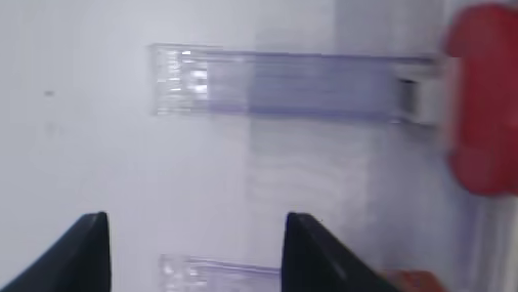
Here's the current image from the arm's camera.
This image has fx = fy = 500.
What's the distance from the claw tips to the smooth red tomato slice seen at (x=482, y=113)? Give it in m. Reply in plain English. The smooth red tomato slice seen at (x=482, y=113) is located 0.135 meters from the end effector's fingertips.
